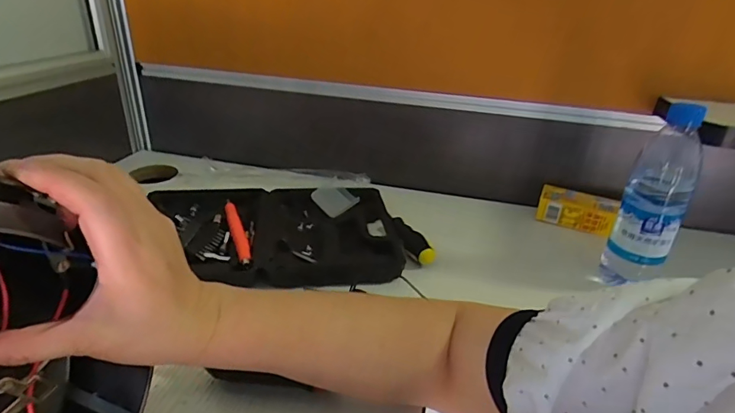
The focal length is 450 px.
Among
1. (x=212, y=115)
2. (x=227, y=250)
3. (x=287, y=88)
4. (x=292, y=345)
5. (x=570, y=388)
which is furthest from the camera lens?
(x=212, y=115)

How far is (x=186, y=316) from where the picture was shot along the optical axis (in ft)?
0.835

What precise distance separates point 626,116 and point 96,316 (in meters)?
0.664

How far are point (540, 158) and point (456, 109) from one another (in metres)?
0.155

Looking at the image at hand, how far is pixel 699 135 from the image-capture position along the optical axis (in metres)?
0.488

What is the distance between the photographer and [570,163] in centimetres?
69.8

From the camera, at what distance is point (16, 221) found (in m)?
0.209

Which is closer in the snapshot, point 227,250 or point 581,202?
point 227,250

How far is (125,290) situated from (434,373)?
0.215 m

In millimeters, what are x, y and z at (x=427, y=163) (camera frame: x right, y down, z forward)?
(99, -72, 739)

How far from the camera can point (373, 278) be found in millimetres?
536

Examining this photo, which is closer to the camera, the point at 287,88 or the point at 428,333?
the point at 428,333

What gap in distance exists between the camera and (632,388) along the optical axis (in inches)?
9.33

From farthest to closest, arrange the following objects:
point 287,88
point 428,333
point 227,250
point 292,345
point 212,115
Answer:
point 212,115
point 287,88
point 227,250
point 428,333
point 292,345

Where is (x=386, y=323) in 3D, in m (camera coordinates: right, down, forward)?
(0.014, 0.086, 0.329)

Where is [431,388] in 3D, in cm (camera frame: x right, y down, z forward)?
(4.8, 13.5, 33.3)

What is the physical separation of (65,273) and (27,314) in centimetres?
3.1

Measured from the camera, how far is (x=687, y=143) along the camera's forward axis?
47.7 cm

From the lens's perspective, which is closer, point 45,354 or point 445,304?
point 45,354

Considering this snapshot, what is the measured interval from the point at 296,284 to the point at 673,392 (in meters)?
0.388

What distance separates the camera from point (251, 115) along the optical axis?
0.787 metres

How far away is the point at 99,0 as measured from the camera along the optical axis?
2.440 ft

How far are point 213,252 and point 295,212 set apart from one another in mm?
146
